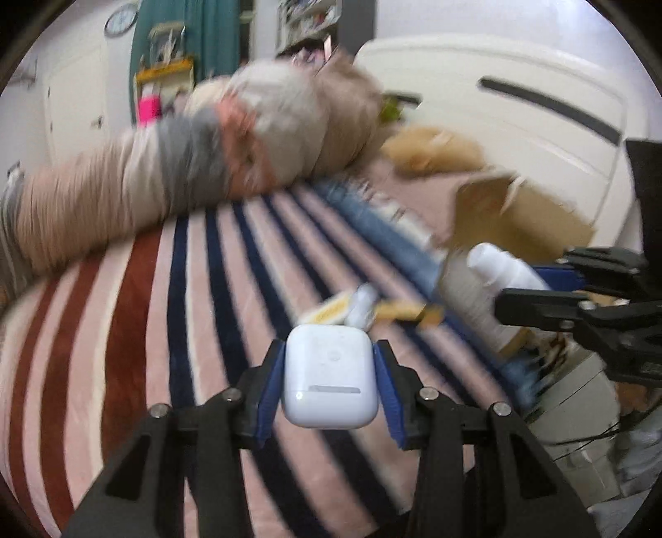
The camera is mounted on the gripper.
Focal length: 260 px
Camera-wise, the earbud case at x=329, y=374 or point x=452, y=309, which is closer? Answer in a sentence. That's the earbud case at x=329, y=374.
Which is closer to where the photo was taken from, point x=364, y=471 or the open box at x=521, y=219? Tell me briefly. Closer: point x=364, y=471
Estimate depth: the striped blanket at x=173, y=339. Give it in centimetres. Round it. Tell me briefly. Approximately 27cm.
Point x=149, y=357 vs point x=425, y=175, which is nearer the lens? Answer in a sentence. Point x=149, y=357 sits closer.
Need the closer of point x=279, y=96 and point x=447, y=274 to the camera. Answer in a sentence. Point x=447, y=274 sits closer.
